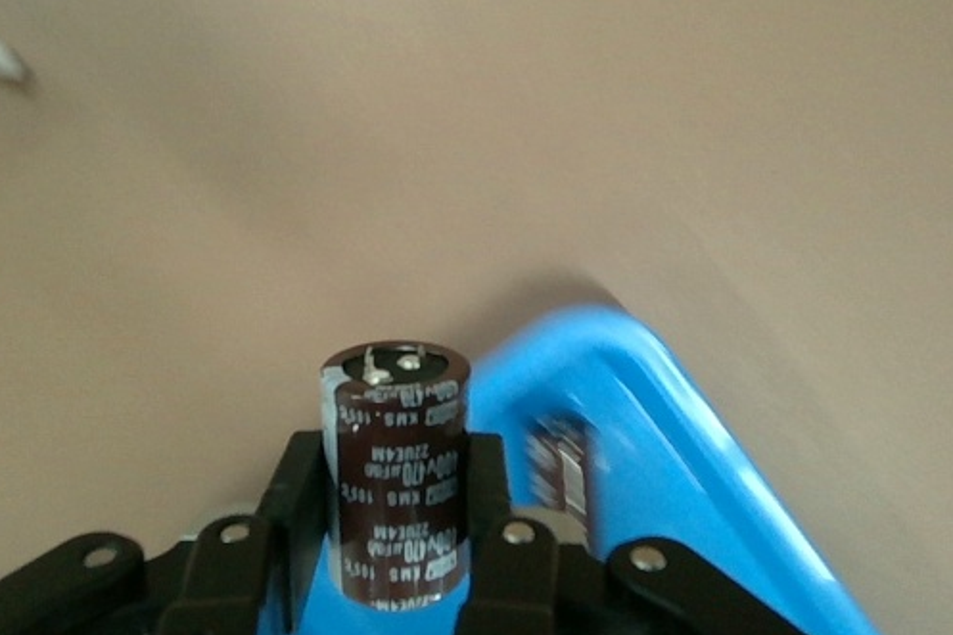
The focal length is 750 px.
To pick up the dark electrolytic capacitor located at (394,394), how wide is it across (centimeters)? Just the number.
2.5
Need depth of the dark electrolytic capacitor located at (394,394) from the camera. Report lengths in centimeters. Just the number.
13.4
